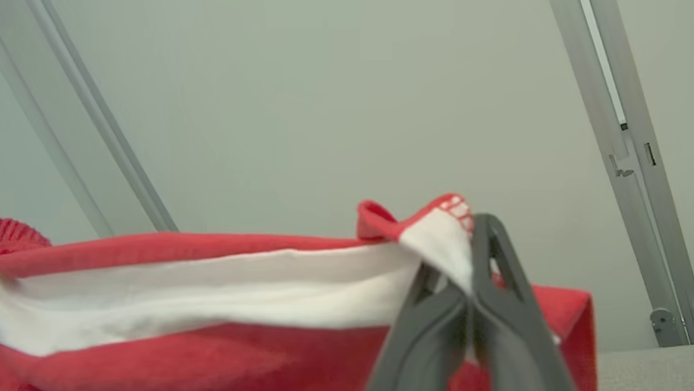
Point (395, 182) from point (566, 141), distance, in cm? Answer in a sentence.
They're about 31.1 centimeters apart.

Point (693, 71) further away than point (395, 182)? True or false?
false

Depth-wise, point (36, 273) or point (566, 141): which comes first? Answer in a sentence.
The nearer one is point (36, 273).

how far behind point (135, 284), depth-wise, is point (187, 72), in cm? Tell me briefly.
by 86.6 centimeters

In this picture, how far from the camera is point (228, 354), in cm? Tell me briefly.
Approximately 15.7 centimeters.

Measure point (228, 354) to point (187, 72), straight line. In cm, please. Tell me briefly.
97.9 centimeters

